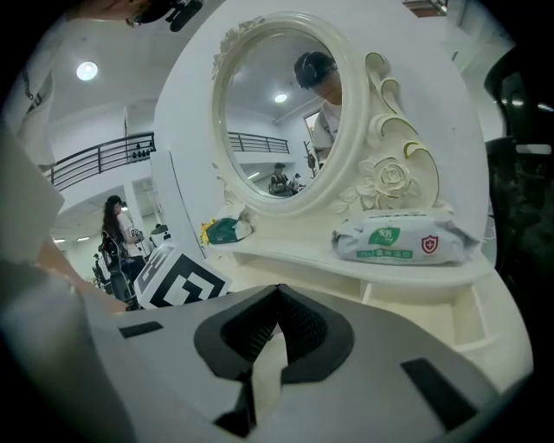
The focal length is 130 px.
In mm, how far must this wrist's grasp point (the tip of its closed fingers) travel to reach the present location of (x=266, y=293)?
17

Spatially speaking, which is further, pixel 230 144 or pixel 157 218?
pixel 157 218

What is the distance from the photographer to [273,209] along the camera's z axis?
14.62 inches

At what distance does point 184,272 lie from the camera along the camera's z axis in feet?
0.321

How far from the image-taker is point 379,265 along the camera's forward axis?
0.137 metres

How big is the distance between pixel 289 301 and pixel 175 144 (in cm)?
164.0

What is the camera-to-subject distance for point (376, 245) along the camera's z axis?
0.133 m

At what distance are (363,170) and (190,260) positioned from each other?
28.7 centimetres

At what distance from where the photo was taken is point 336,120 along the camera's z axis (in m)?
0.215

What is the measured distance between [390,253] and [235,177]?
0.495 metres

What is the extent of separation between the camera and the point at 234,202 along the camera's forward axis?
19.81 inches

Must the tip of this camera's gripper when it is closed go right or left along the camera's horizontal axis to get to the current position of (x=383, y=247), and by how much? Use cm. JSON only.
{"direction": "right", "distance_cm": 13.2}

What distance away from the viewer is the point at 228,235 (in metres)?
0.432

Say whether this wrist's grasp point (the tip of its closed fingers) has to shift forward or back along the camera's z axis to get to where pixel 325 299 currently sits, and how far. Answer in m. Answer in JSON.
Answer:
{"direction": "back", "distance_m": 0.028}

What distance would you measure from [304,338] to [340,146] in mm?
271

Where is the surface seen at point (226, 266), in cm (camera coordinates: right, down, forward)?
(-19.8, 17.6, 47.5)

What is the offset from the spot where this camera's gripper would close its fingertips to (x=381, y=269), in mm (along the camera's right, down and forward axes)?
(135, 6, 25)

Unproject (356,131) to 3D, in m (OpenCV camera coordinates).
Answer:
(0.135, -0.155, 0.177)

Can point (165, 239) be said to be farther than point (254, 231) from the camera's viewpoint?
Yes

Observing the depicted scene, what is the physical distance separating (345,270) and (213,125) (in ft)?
2.048

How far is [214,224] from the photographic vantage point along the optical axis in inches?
18.25

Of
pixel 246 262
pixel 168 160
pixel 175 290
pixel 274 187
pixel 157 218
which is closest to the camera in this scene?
pixel 175 290

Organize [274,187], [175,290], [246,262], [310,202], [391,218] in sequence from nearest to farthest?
[175,290] → [391,218] → [310,202] → [274,187] → [246,262]

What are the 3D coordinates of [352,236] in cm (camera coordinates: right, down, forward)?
(9.6, 1.9, 15.3)

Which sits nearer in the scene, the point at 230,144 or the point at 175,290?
the point at 175,290

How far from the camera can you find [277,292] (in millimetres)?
97

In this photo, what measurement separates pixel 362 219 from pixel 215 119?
0.600 m
